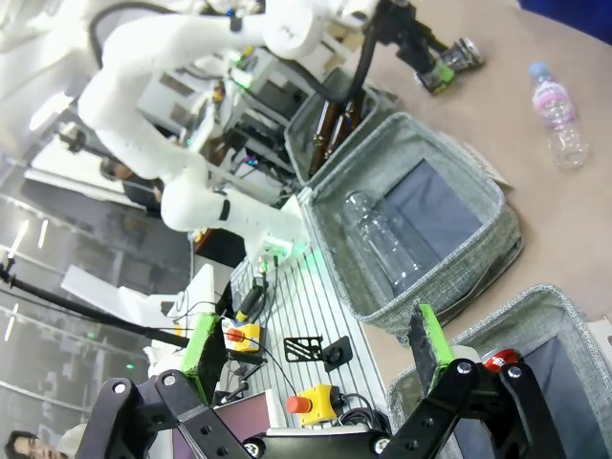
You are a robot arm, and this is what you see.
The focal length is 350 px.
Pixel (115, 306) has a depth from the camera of 107.7 cm.
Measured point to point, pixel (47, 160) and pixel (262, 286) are 402.2 cm apart.
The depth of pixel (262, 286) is 102.8 cm.
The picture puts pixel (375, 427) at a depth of 56.6 cm.
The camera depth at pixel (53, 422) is 214.9 cm.
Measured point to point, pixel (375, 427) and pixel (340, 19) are 69.9 cm apart.
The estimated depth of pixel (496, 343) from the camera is 34.1 cm.
